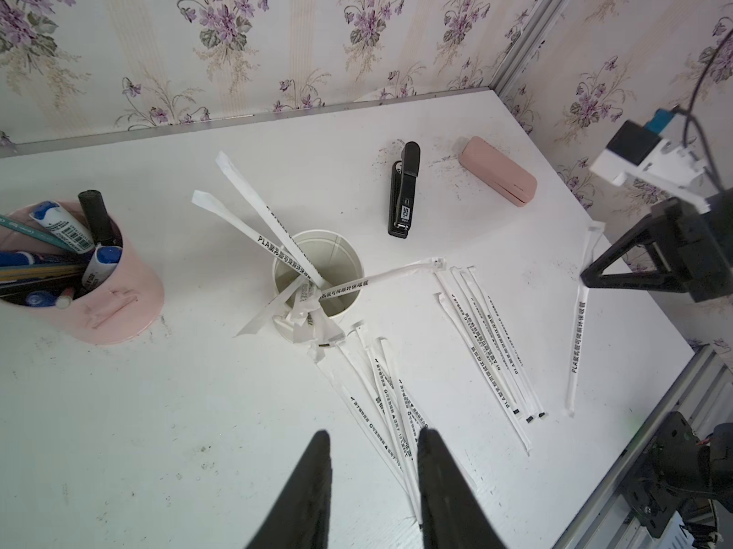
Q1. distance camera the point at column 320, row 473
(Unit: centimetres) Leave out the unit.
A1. 8

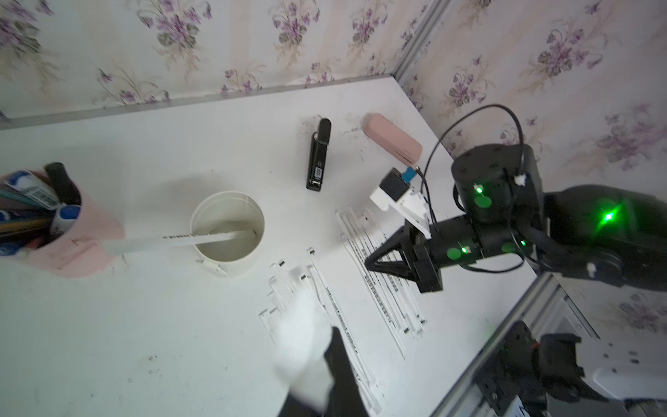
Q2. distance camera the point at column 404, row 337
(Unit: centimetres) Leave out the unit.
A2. 44

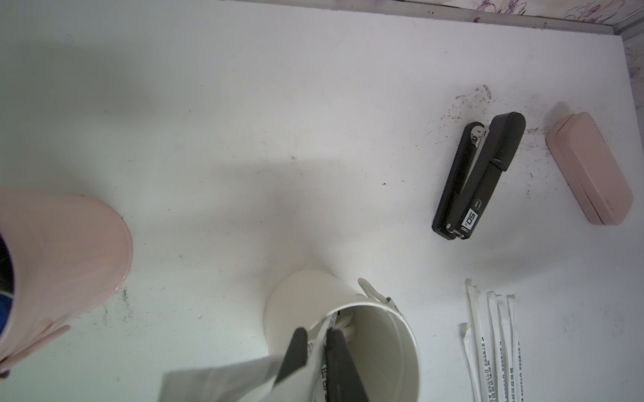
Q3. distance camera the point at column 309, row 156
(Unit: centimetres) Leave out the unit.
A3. 27

